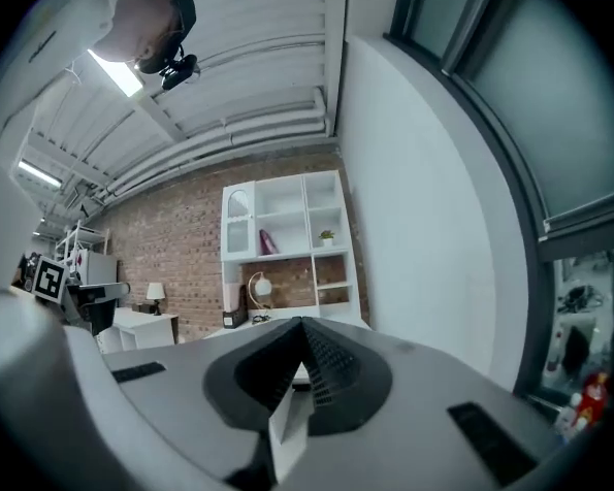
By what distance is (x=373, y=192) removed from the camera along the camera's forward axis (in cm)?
98.4

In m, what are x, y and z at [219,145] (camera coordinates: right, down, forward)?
(-0.949, -1.079, 1.379)

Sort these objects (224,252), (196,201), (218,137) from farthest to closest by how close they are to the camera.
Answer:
(196,201) > (218,137) > (224,252)

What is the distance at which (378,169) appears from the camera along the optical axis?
84.6 centimetres

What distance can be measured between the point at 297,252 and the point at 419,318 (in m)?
0.83

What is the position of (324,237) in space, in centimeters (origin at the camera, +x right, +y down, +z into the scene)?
(13.7, -6.0, 120.5)

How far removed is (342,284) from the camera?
1.11 metres

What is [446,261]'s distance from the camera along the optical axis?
42.7 cm

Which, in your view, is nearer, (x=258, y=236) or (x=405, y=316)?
(x=405, y=316)

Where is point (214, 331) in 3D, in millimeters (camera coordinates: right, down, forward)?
(-947, 891, 1345)

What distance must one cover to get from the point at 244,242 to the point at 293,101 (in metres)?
1.62

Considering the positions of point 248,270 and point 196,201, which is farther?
point 196,201

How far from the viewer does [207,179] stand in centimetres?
163.5

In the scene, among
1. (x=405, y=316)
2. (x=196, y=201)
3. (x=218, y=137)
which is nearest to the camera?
(x=405, y=316)

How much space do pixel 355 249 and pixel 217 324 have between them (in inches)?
61.42

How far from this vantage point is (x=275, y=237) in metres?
1.37

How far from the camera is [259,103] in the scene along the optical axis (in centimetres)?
130.8

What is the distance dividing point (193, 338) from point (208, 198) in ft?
5.22

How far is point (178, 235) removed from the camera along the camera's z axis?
1531 mm

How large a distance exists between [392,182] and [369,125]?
444mm

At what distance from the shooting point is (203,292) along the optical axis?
4.648ft

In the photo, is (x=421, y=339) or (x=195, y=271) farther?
(x=195, y=271)

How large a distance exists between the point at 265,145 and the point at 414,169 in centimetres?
163.0
